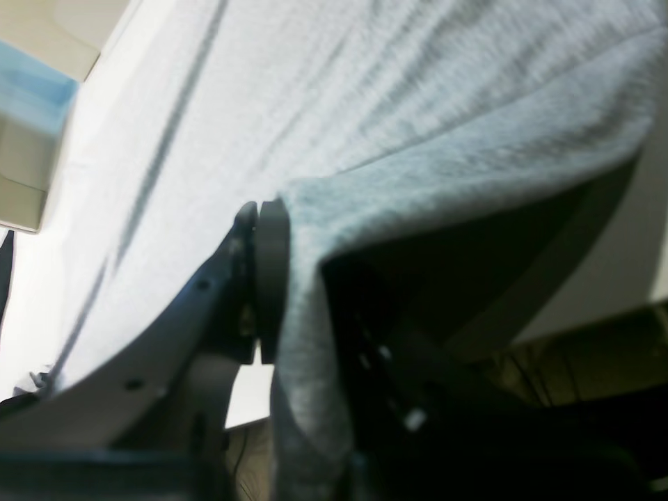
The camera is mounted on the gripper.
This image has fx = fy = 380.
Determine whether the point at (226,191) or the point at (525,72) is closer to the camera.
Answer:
The point at (525,72).
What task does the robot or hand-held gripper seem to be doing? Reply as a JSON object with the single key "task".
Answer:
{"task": "handling a piece of fabric"}
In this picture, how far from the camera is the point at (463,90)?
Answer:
198 millimetres.
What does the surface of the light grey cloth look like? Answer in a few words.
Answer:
Plain, with soft folds or creases
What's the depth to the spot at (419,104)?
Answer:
212 millimetres.
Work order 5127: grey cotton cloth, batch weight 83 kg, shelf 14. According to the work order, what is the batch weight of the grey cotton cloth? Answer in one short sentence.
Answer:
The batch weight is 83 kg.
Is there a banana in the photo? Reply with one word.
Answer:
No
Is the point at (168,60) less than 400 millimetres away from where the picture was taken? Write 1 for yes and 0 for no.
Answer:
0
